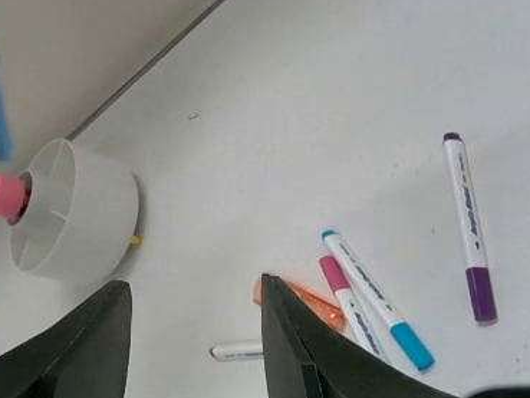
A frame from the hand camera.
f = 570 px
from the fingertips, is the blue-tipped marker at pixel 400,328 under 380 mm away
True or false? true
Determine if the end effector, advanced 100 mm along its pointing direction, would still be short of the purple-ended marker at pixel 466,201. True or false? true
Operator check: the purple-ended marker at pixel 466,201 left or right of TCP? right
